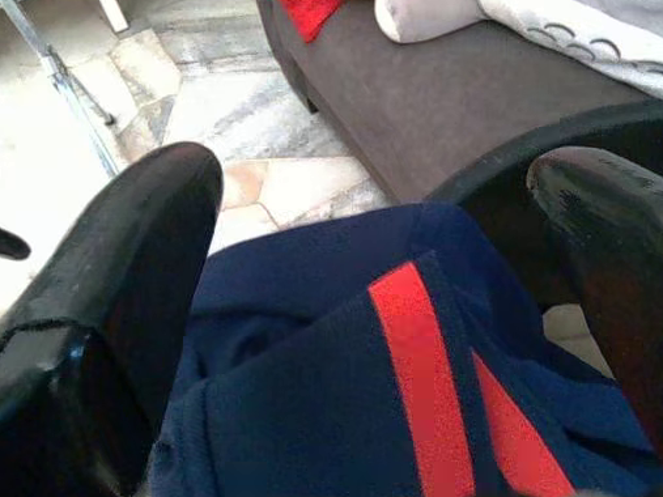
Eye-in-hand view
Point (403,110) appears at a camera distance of 67.0 cm.
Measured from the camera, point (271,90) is 128.1 cm away.
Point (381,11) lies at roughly 65.3 cm from the camera.
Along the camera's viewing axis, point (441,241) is 17.4 cm out.
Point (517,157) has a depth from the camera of 21.1 cm.
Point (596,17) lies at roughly 51.1 cm from the camera.
